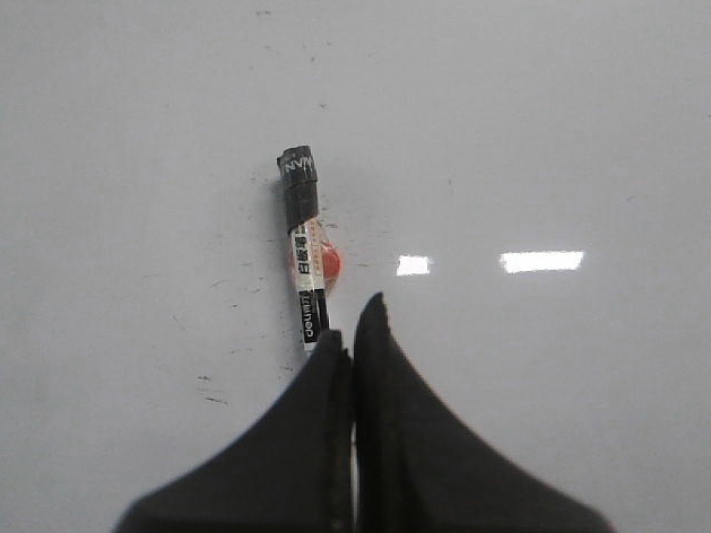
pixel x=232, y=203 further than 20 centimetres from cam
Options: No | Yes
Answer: Yes
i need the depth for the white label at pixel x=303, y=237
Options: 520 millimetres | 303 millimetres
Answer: 303 millimetres
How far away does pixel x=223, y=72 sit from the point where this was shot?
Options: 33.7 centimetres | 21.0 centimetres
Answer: 33.7 centimetres
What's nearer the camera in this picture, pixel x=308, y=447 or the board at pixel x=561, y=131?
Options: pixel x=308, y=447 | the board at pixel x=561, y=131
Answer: pixel x=308, y=447
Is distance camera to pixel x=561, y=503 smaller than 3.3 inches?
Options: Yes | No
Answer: Yes
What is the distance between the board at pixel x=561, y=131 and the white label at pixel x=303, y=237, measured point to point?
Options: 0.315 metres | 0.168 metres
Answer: 0.168 metres
